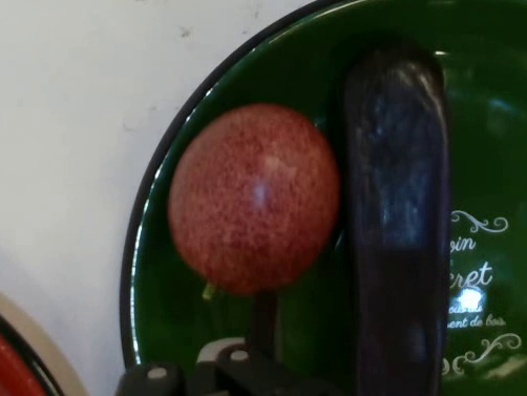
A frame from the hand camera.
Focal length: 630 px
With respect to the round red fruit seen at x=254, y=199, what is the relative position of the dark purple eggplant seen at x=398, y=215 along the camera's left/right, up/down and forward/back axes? 1.9 in to the right, then 0.2 in down, then 0.7 in forward
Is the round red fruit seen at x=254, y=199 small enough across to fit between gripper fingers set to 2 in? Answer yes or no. No
